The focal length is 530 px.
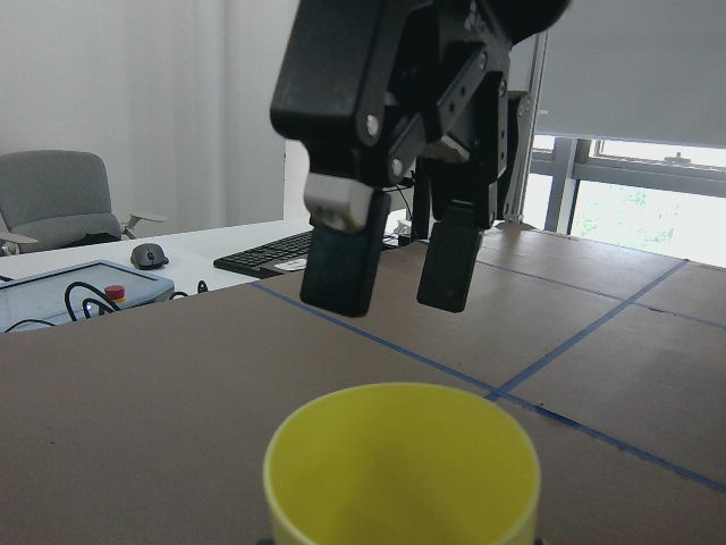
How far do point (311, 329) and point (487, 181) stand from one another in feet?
1.337

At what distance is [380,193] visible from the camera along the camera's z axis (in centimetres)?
17.8

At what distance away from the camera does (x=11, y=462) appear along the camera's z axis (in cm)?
36.2

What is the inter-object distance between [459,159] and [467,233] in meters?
0.041

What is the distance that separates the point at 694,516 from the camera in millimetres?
357

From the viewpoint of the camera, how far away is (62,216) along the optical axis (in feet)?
6.390

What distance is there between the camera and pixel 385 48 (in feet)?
0.502

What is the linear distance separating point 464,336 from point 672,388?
218mm

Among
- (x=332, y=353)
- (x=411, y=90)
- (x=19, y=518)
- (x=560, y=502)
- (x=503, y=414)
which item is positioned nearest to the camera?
(x=503, y=414)

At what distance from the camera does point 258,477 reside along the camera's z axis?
36.7 cm

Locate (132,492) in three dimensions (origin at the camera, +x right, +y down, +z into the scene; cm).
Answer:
(-15.1, 14.2, 34.4)

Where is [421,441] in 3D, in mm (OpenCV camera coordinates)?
(19, 53, 169)

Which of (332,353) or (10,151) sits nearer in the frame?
(332,353)

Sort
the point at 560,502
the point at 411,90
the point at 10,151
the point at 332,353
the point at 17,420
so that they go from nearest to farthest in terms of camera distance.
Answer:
the point at 411,90 → the point at 560,502 → the point at 17,420 → the point at 332,353 → the point at 10,151

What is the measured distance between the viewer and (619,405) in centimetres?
49.1

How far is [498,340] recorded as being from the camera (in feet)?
2.034

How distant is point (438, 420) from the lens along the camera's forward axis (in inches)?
6.58

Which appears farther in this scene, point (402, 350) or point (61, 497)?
point (402, 350)

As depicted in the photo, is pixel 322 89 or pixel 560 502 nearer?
pixel 322 89

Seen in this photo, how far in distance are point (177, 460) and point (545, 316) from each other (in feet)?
1.668

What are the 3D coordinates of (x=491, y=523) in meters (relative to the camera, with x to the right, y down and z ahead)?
(0.038, 0.073, 0.154)

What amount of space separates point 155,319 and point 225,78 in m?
2.041

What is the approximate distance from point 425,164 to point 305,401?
0.285m
